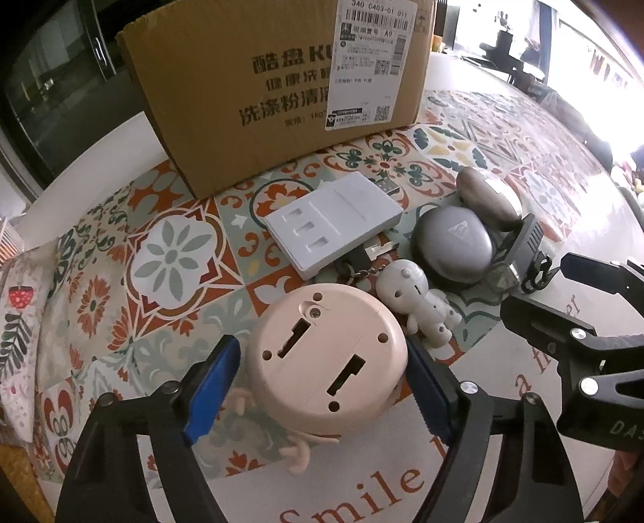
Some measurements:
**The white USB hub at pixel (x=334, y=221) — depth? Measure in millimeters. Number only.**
143

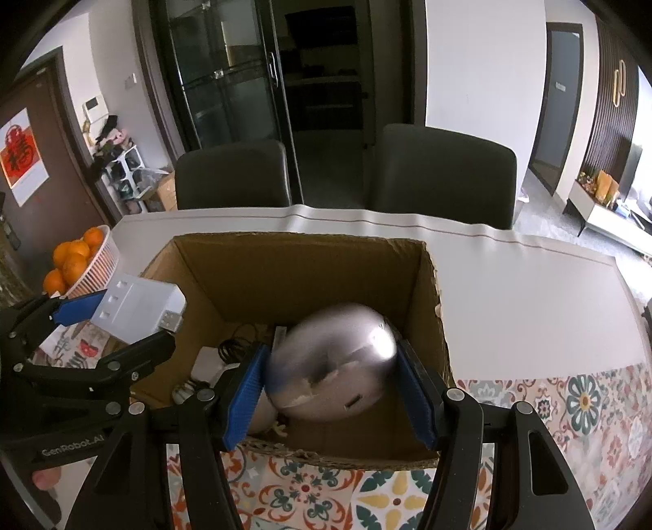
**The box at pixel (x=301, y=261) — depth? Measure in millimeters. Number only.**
204

